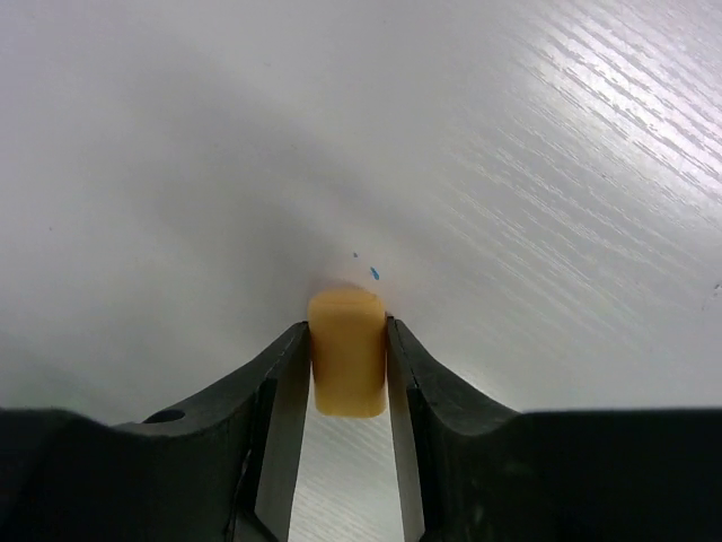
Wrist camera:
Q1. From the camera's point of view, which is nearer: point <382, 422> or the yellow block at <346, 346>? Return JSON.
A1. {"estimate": "yellow block at <346, 346>"}

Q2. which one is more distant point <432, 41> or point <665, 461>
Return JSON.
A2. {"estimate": "point <432, 41>"}

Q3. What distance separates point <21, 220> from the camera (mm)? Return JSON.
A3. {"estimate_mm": 154}

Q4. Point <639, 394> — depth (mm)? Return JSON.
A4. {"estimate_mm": 149}

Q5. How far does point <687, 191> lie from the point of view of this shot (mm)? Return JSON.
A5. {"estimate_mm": 128}

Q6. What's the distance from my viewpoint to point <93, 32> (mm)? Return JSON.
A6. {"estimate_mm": 132}

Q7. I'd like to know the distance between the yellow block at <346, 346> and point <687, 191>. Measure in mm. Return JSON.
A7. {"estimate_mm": 109}

